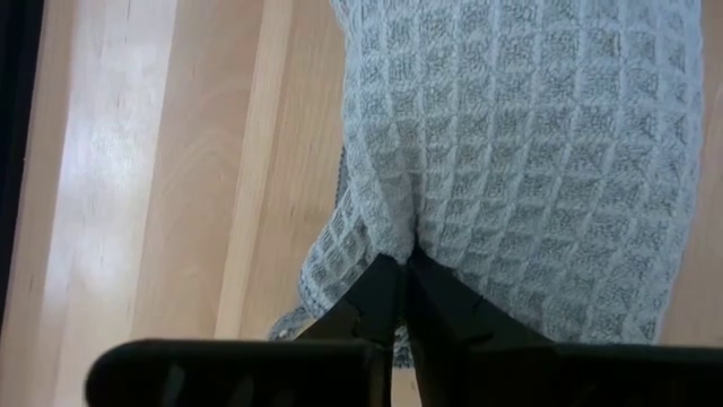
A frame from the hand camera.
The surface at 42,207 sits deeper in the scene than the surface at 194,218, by 1.4 inches.
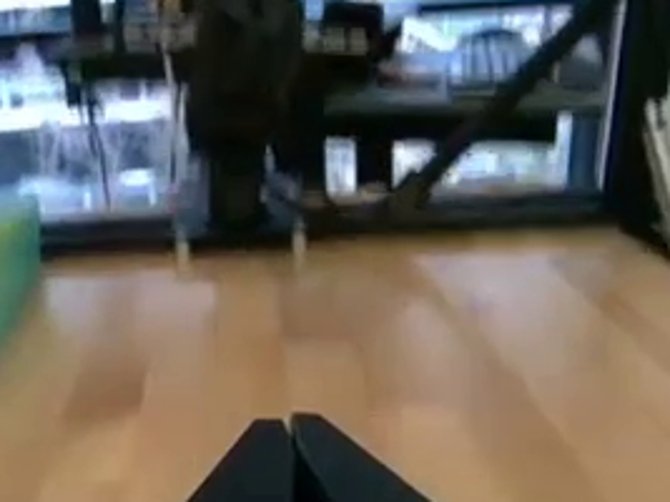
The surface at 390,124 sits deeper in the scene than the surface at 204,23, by 17.9 inches.
